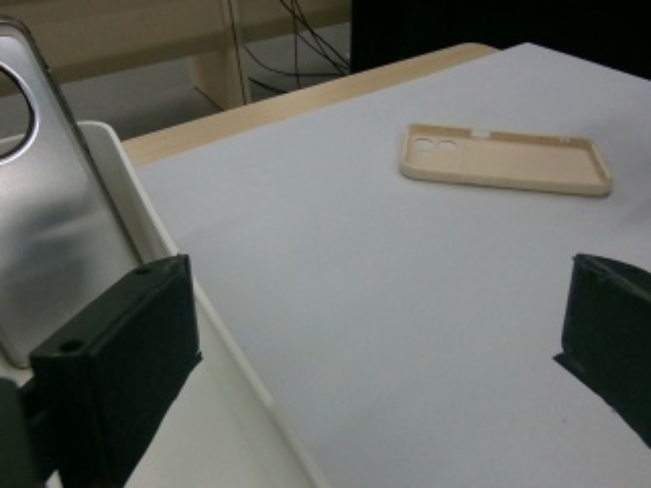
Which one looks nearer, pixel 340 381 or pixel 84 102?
pixel 340 381

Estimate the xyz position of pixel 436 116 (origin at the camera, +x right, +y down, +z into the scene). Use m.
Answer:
(0.114, -0.131, 0.449)

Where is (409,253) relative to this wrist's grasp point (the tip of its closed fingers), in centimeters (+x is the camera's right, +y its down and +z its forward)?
(4.4, -0.1, 18.9)

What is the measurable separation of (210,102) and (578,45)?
1.530 m

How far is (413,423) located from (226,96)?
6.022 feet

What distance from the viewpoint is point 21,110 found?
2081 mm

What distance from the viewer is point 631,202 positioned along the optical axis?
0.336 m

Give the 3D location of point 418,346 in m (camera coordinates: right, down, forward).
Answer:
(0.052, 0.058, 0.245)

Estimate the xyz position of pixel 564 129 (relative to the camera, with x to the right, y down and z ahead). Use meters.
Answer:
(0.235, -0.113, 0.421)

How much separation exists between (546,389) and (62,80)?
1.677 m

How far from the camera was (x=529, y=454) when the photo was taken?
19.9 cm

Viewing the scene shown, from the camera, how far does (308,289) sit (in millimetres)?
280

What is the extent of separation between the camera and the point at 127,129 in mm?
1893

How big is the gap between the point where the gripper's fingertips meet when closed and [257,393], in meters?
0.051

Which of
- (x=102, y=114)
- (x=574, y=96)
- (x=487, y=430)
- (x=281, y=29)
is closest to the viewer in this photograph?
(x=487, y=430)

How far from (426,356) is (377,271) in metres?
0.069

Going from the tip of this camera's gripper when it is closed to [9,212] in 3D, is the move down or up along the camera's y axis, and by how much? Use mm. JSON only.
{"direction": "up", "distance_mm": 24}

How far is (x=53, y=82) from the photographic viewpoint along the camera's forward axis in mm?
237

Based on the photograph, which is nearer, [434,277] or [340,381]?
[340,381]

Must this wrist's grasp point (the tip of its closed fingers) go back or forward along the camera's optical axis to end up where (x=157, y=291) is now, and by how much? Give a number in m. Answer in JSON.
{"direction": "back", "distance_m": 0.032}

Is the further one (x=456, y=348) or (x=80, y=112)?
(x=80, y=112)

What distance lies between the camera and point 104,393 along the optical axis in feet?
0.212

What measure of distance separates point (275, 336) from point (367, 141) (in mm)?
231

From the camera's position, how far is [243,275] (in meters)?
0.290

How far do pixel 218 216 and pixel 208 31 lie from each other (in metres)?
1.482

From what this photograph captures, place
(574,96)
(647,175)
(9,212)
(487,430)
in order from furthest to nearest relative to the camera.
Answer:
(574,96)
(647,175)
(9,212)
(487,430)

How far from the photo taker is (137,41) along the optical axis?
4.895ft
